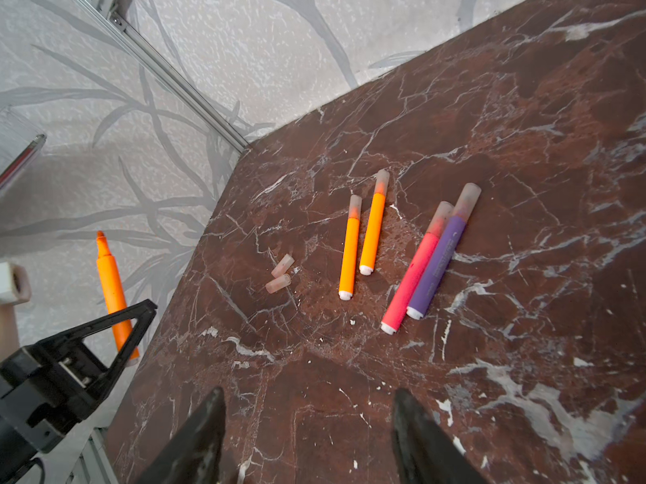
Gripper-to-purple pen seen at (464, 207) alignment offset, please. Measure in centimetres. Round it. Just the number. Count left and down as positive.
-15, 0
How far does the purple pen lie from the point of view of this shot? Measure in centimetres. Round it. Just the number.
26
